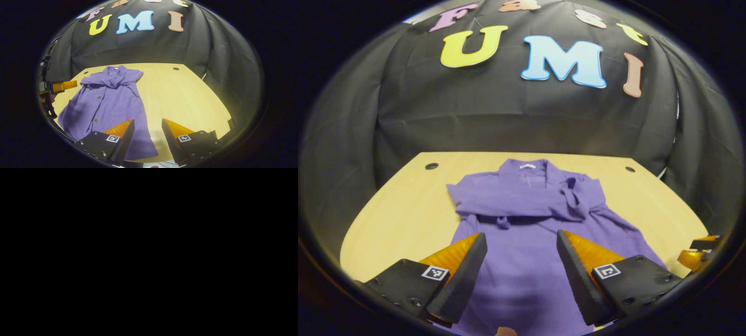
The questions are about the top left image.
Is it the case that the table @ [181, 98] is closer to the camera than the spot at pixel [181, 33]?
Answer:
yes
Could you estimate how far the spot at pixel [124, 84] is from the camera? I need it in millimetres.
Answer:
345 mm
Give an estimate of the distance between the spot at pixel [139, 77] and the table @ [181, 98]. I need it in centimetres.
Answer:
25 cm
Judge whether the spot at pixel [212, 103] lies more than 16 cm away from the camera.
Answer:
yes
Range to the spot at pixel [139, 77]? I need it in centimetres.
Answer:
41 cm
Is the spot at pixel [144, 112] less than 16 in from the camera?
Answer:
yes
